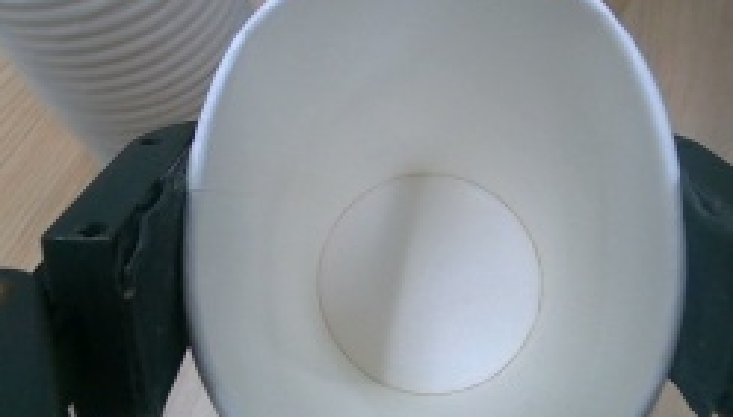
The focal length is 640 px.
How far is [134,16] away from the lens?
0.15 m

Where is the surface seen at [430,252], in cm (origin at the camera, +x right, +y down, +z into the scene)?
(1.1, 0.8, 11.6)

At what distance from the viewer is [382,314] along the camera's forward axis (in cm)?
11.3

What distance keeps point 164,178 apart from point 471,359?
0.06 m

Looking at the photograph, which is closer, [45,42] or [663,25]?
[45,42]

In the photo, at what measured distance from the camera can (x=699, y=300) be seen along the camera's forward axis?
0.248 feet

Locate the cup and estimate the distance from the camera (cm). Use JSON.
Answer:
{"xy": [430, 252], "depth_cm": 11.6}

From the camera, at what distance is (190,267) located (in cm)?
8.1

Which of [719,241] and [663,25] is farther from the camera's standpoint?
[663,25]

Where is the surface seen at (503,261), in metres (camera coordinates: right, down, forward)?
(0.024, 0.009, 0.112)

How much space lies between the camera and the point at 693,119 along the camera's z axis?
229 millimetres

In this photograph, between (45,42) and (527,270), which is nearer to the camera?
(527,270)

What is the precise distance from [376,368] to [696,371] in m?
0.05

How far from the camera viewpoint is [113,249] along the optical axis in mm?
66

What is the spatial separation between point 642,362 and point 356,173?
2.15 inches

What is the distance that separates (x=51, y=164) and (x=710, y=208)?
22.2cm

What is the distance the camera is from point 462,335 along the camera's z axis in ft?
0.36

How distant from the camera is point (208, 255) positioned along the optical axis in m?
0.08
